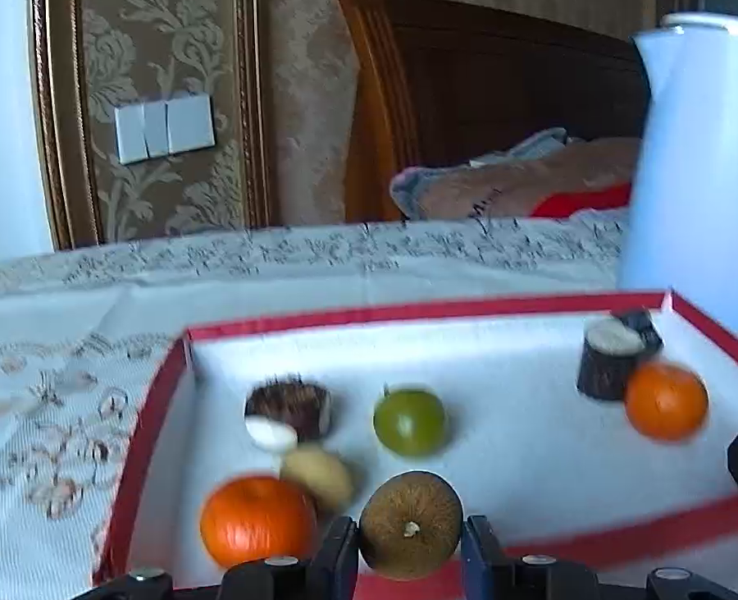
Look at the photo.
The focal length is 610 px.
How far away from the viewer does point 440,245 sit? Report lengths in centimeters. 58.7 cm
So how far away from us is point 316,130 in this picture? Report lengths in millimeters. 1246 mm
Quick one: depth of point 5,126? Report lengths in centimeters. 77.8 cm
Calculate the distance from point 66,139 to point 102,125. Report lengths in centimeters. 6.6 cm
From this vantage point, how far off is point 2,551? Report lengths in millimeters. 222 mm
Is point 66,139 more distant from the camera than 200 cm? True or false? false
